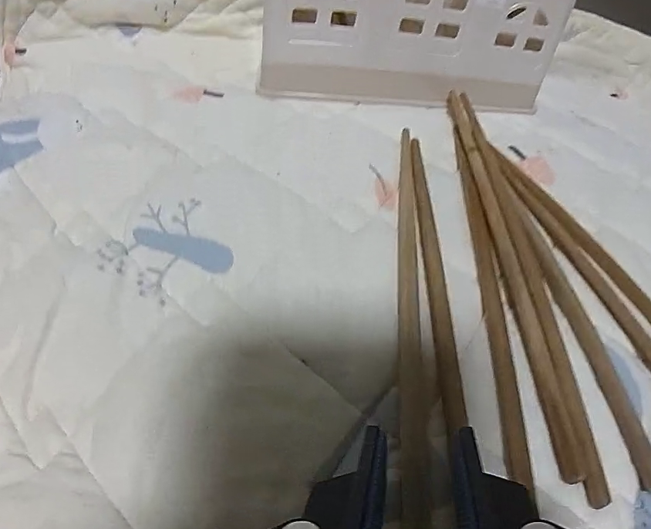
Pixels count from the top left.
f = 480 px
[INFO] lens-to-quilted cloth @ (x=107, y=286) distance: 16.9 cm
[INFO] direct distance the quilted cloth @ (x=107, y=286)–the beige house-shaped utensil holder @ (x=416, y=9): 21.3 cm
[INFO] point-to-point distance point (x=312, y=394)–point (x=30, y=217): 16.0 cm
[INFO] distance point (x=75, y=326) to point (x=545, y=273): 18.8 cm
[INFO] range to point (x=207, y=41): 31.4 cm
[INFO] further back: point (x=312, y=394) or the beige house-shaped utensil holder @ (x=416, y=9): the beige house-shaped utensil holder @ (x=416, y=9)
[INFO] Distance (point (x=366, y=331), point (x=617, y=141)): 26.6 cm
